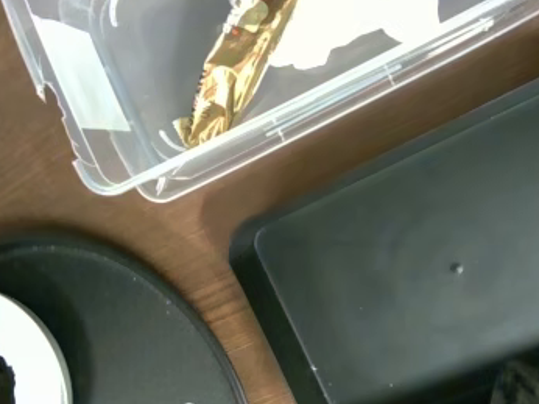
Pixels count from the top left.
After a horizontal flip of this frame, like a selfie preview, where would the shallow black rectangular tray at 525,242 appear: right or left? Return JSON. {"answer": "left"}
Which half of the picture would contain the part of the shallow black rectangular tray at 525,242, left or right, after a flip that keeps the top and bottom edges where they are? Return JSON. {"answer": "left"}
